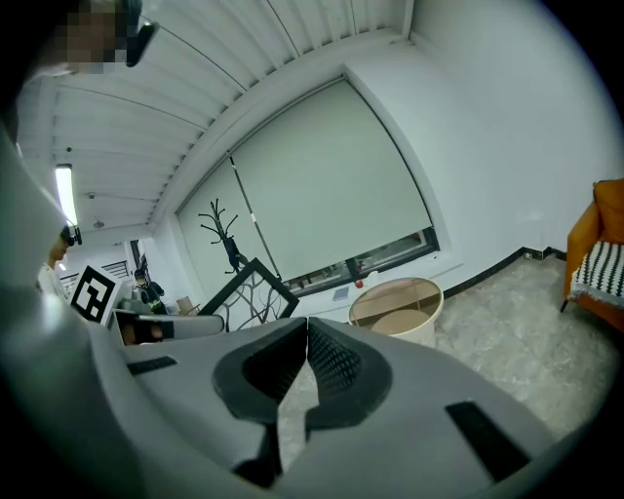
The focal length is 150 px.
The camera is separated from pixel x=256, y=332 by 0.073 meters.
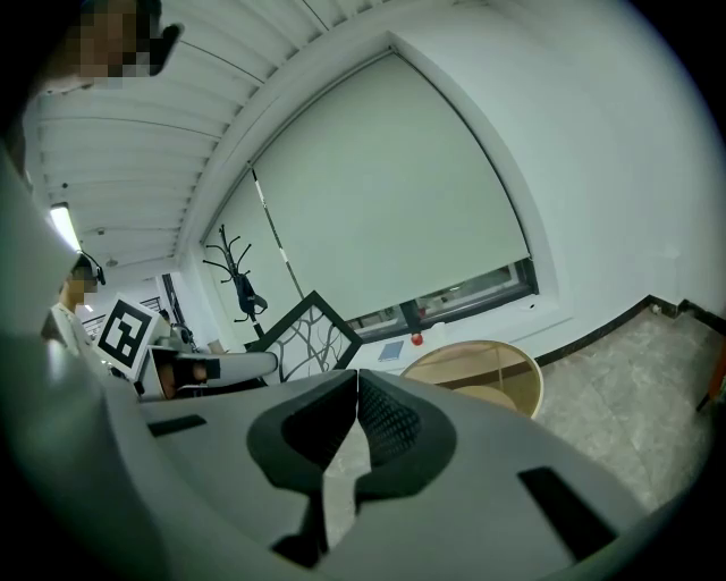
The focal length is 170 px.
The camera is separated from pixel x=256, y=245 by 1.627 meters.
